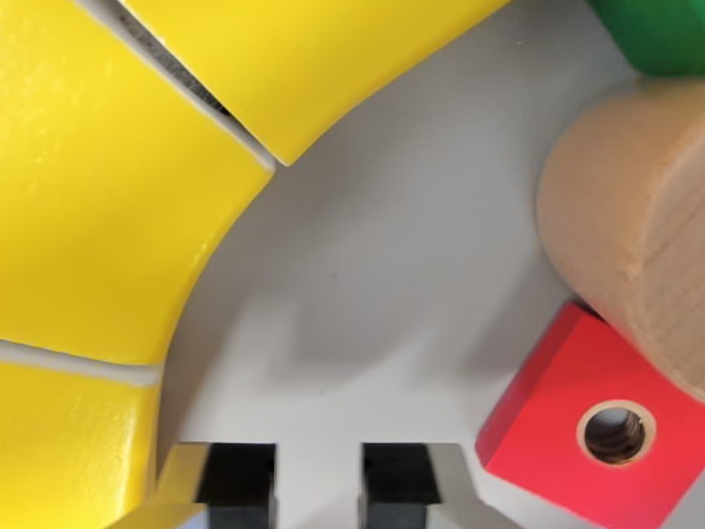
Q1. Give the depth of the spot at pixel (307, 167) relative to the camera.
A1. 5in.

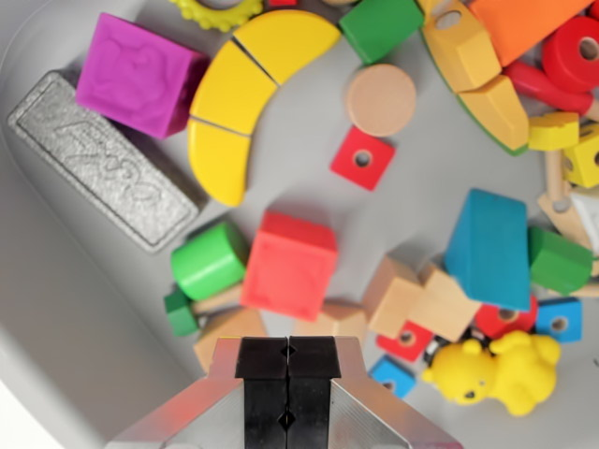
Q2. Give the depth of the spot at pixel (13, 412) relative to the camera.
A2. 16in.

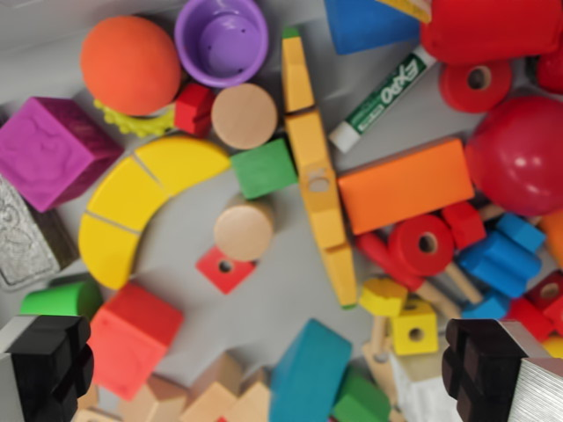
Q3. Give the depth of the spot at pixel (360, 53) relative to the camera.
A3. 13in.

